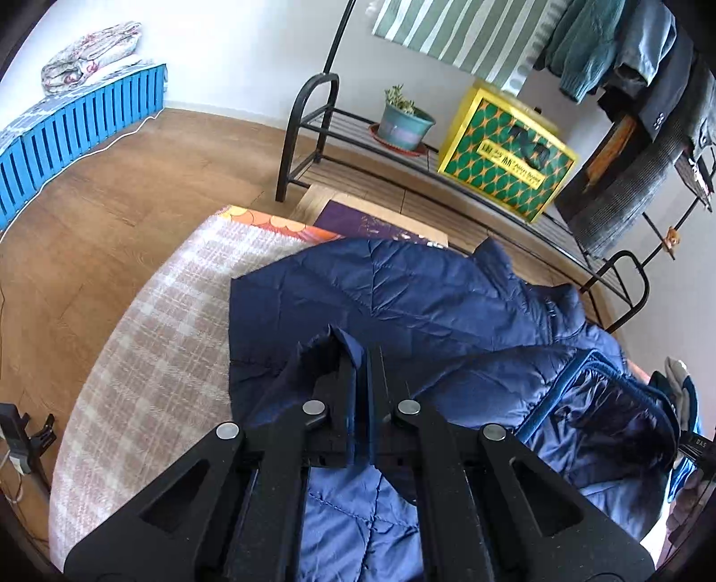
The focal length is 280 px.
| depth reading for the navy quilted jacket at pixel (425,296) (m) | 0.272 |
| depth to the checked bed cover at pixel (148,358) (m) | 0.180 |
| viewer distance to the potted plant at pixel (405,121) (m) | 0.645 |
